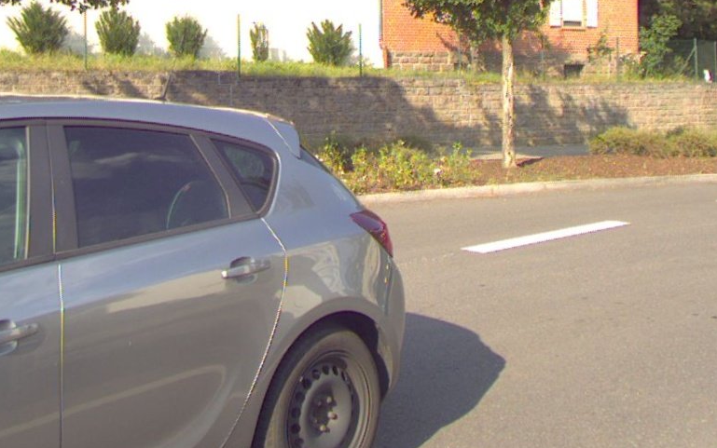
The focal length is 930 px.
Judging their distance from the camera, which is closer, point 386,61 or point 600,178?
point 600,178

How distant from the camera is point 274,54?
24.6m

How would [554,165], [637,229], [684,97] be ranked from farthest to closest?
1. [684,97]
2. [554,165]
3. [637,229]

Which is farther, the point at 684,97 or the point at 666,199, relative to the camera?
the point at 684,97

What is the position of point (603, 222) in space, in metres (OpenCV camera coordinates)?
(2.68, -0.06, 11.01)

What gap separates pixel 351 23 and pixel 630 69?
34.1ft

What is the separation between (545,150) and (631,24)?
39.9 feet

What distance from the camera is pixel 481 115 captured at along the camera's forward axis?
79.0 feet

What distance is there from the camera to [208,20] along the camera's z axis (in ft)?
77.3

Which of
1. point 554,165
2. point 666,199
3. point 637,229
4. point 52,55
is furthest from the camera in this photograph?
point 52,55

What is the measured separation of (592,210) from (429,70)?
476 inches

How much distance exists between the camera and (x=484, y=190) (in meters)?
13.6

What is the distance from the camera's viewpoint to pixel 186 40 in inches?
883

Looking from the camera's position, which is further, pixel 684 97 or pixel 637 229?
pixel 684 97

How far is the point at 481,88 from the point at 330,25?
166 inches

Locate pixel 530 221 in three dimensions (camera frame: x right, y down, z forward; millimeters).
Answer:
(1891, -65, 10931)

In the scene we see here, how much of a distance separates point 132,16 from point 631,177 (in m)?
12.0

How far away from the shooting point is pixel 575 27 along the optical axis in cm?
2980

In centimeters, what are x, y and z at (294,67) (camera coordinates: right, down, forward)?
(-155, -362, 2225)

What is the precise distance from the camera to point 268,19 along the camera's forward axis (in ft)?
80.0

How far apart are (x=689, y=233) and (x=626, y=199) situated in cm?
278

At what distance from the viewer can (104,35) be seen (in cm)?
2125

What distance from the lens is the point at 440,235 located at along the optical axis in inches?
385
